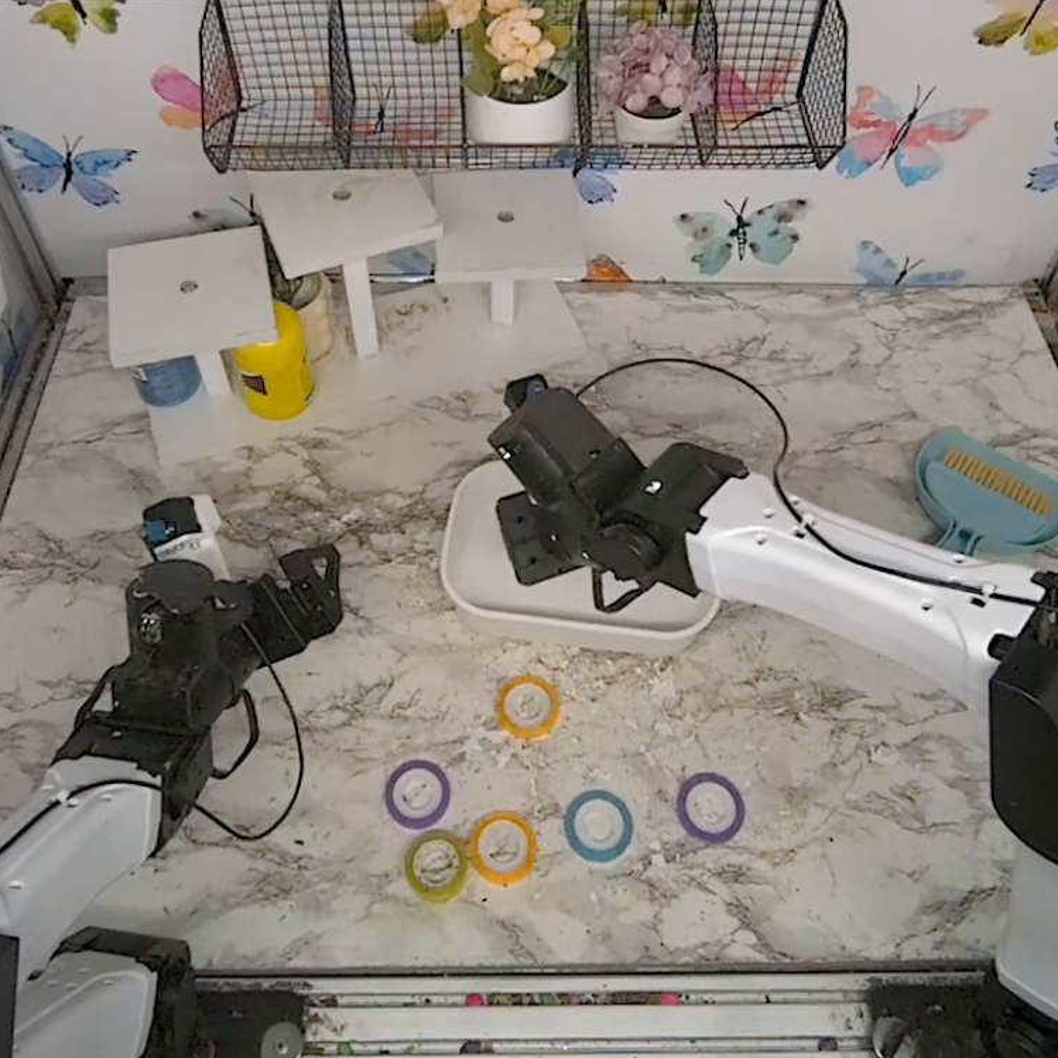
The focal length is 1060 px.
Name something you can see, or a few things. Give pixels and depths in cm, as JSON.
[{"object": "yellow-green tape roll", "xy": [435, 894], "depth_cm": 81.7}, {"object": "yellow bottle", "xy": [276, 382], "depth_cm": 104.4}, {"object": "blue cup", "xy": [175, 382], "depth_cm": 107.8}, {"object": "white tiered stand", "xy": [208, 297], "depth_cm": 101.5}, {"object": "blue tape roll", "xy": [598, 825], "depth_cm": 85.7}, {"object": "white pot peach flowers", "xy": [516, 28], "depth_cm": 82.8}]
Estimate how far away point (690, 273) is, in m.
1.264
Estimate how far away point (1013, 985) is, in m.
0.644
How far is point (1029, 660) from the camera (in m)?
0.475
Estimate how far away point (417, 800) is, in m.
0.867
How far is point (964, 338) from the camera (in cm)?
119.7
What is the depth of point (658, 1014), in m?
0.776
